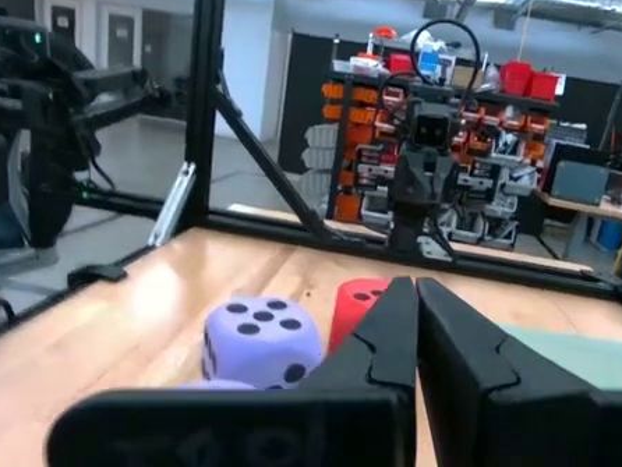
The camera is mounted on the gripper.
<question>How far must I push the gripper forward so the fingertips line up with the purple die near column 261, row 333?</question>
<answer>18.3 centimetres</answer>
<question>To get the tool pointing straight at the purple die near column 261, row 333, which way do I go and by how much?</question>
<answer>8.8 centimetres to the left and 13.8 centimetres down</answer>
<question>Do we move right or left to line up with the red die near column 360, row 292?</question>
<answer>left</answer>
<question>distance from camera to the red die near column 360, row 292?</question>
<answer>42.6 centimetres</answer>
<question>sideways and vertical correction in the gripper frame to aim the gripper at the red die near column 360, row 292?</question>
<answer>1.8 centimetres to the left and 15.8 centimetres down</answer>
